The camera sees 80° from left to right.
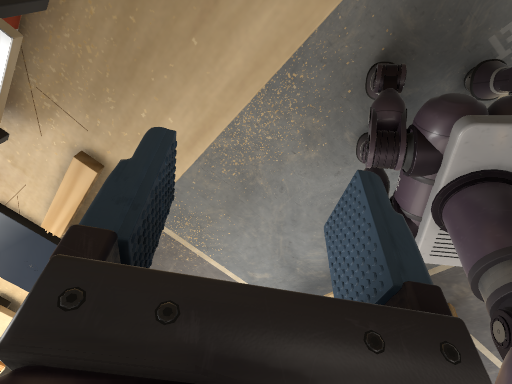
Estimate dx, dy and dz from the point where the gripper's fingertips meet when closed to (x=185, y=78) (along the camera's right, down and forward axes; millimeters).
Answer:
(-93, -145, 265)

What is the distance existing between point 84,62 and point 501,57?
125.6 centimetres

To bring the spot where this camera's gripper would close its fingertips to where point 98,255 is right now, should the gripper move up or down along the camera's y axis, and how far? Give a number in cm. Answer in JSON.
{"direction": "down", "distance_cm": 1.8}

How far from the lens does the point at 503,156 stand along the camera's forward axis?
0.63 m

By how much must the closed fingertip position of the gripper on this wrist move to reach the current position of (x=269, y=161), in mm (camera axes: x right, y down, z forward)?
(63, -142, 1323)

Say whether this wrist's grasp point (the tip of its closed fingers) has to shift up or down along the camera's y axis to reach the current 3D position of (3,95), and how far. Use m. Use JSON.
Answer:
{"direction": "up", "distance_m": 0.090}

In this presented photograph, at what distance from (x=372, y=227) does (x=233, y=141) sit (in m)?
1.35

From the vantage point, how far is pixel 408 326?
0.07 metres

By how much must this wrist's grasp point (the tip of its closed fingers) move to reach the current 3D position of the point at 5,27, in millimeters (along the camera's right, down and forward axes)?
(-208, -132, 120)

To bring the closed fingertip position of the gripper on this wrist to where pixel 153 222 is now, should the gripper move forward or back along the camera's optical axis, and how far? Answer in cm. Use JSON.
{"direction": "back", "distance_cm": 3.1}

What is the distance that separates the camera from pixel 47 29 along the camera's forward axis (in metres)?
0.39

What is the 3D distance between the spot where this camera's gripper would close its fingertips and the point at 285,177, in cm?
137.0

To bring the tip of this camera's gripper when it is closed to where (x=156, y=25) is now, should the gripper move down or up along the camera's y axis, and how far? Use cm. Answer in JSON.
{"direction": "up", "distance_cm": 19.6}

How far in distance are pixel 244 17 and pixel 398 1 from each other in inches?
35.75

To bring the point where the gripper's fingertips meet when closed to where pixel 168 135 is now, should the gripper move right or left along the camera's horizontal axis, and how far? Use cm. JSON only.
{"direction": "left", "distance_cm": 3.3}

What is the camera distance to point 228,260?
6.469 ft

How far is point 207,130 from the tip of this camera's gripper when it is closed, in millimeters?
326

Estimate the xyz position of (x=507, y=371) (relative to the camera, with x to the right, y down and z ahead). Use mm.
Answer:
(277, 197, 335)

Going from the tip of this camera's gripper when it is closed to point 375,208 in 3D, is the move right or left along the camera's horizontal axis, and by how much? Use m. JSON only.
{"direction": "right", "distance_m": 0.040}

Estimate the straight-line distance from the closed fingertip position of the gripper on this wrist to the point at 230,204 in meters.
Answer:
1.55
